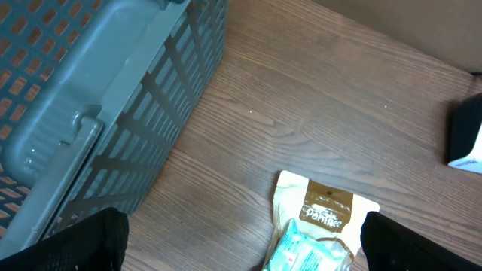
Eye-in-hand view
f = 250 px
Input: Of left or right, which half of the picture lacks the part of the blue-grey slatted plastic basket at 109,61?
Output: Right
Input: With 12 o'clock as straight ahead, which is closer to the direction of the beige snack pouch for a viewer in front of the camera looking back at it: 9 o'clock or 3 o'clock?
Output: 9 o'clock
